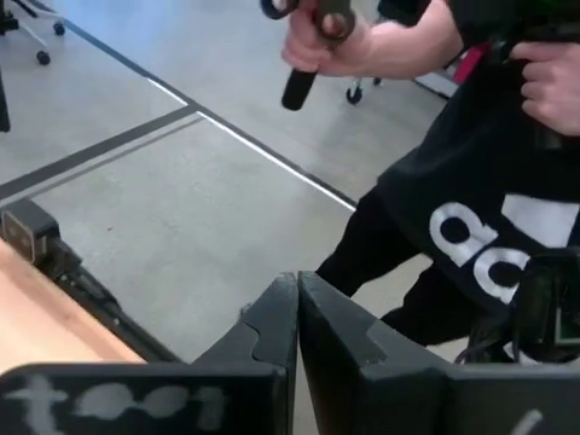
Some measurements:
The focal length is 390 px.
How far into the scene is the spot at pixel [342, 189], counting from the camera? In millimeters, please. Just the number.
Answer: 2072
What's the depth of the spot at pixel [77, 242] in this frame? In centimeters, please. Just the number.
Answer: 135.1
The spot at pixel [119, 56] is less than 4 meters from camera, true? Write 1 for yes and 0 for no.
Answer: 1
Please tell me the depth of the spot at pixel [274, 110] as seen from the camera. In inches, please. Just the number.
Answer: 95.2
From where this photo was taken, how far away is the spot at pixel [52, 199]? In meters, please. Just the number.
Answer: 1.443
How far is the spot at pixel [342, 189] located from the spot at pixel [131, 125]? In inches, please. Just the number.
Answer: 44.1
